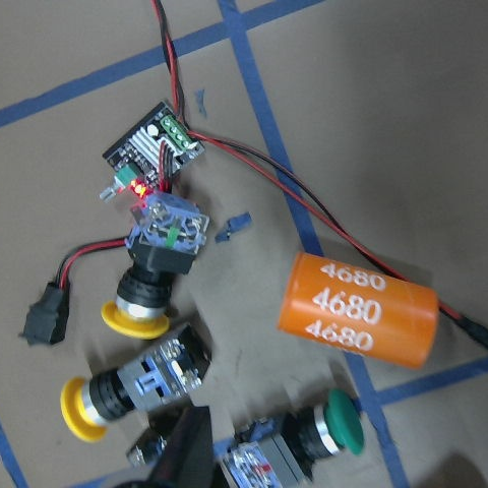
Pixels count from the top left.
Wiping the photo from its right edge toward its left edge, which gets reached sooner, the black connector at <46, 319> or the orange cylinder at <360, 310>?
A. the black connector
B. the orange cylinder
B
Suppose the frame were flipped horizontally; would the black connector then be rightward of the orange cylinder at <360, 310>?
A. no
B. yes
B
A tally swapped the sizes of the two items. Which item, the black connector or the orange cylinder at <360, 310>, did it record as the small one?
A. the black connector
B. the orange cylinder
B
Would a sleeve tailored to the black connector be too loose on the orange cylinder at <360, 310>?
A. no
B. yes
A
